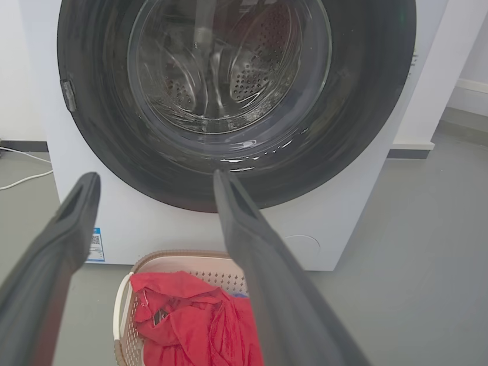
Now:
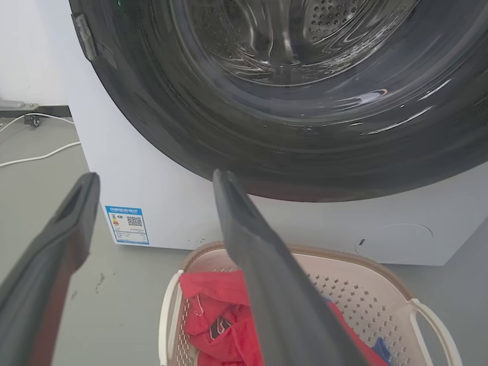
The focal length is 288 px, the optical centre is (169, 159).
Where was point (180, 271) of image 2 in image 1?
[131, 273]
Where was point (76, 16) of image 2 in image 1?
[64, 81]
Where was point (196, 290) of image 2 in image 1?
[143, 285]
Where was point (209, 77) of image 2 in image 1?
[154, 127]
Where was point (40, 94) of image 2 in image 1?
[3, 129]
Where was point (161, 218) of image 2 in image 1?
[116, 236]
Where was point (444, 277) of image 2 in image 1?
[336, 280]
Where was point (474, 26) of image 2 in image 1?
[317, 102]
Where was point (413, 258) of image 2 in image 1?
[311, 265]
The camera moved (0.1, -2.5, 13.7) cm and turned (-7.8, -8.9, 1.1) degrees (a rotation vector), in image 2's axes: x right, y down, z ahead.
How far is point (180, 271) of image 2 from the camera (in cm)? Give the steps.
Same point in image 1: (131, 273)
Lens distortion: small
Without the rotation = (131, 273) rotated by (7.8, 8.9, -1.1) degrees = (178, 229)
Disparity in y = 229 - 271 = -42 px
Pixels from centre = 229 - 159 = 70 px
Depth = (focal length * move down - pixels from centre * move ahead) / disparity = (288 * (-2.5) - 70 * 13.7) / (-42) = (-720 - 959) / (-42) = -1679 / (-42) = 40.0 cm
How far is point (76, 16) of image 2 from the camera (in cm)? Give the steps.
Same point in image 1: (64, 81)
Lens distortion: small
Without the rotation = (64, 81) rotated by (7.8, 8.9, -1.1) degrees = (107, 43)
Disparity in x = 107 - 76 = 31 px
Pixels from centre = 107 - 169 = -62 px
Depth = (focal length * move right - pixels from centre * move ahead) / disparity = (288 * 0.1 - (-62) * 13.7) / 31 = (28.8 - (-849.4)) / 31 = 878.2 / 31 = 28.3 cm
